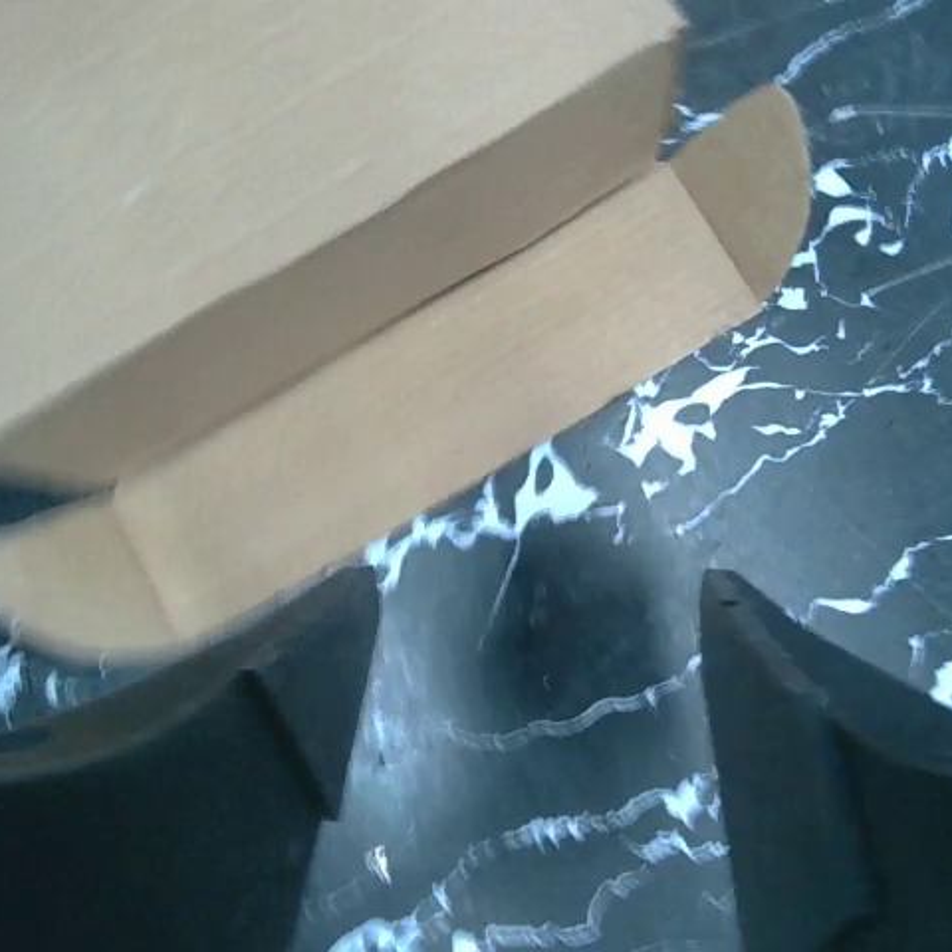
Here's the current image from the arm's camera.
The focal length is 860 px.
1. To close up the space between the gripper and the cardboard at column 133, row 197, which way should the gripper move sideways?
left
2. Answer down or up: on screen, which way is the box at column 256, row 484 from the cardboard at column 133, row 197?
down
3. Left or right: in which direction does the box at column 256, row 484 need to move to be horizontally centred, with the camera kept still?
right
